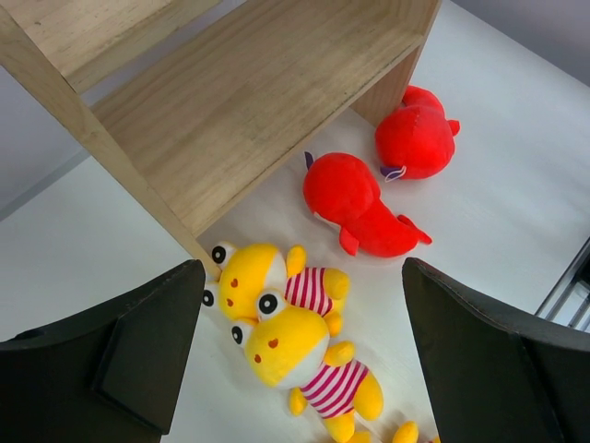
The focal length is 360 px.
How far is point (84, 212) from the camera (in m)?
0.587
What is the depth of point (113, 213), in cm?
58.7
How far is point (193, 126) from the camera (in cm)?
39.4
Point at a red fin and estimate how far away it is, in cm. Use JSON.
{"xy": [348, 244], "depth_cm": 50.9}
